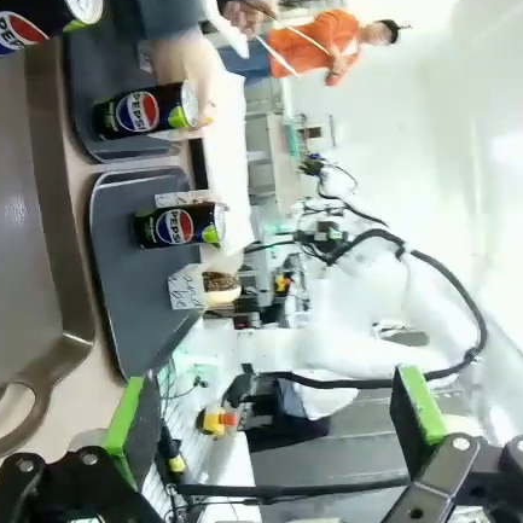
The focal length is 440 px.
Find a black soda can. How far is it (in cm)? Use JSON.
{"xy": [181, 224], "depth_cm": 53.4}
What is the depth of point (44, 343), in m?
0.34
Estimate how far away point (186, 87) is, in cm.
43.8
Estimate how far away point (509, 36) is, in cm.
218.1
